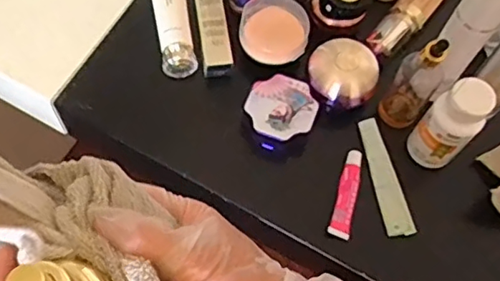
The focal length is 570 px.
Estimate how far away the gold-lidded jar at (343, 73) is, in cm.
61.7
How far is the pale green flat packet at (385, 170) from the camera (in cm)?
59.8
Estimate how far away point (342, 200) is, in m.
0.582
